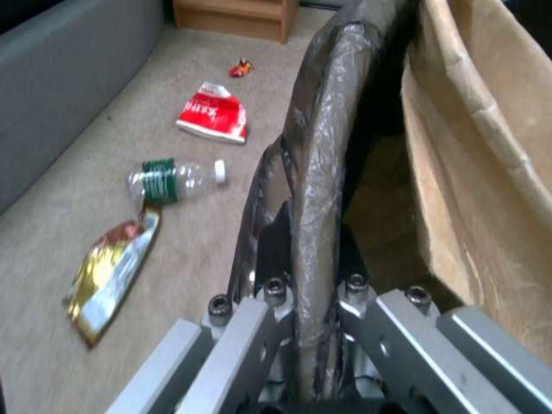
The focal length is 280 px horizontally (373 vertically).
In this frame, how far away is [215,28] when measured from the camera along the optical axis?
1024 mm

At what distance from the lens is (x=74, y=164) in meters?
0.590

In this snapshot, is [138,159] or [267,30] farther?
[267,30]

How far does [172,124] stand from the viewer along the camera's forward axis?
0.688 meters

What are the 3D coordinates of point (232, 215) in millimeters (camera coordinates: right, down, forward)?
(-84, 12, 535)

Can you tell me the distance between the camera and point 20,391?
352 mm

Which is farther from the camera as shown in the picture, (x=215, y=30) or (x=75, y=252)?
(x=215, y=30)

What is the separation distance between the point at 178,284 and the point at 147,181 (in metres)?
0.161

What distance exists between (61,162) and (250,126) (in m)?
0.412

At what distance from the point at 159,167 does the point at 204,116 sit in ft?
0.625

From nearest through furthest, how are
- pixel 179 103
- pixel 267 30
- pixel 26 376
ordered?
1. pixel 26 376
2. pixel 179 103
3. pixel 267 30

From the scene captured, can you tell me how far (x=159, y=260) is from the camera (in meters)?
0.474

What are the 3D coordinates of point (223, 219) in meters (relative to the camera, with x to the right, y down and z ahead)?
(-0.098, 0.018, 0.529)

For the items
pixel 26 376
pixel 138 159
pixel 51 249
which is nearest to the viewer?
pixel 26 376

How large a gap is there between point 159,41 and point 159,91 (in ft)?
0.827

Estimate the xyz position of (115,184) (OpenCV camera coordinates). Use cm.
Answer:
(-32.2, -3.3, 56.5)

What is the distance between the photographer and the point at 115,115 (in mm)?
692

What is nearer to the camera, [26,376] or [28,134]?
[26,376]

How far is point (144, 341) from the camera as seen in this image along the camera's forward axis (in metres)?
0.400

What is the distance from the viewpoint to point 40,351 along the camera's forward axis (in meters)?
0.380

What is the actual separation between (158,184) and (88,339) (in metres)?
0.219

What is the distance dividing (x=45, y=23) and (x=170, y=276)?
445 mm

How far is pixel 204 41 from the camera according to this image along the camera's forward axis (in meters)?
0.962
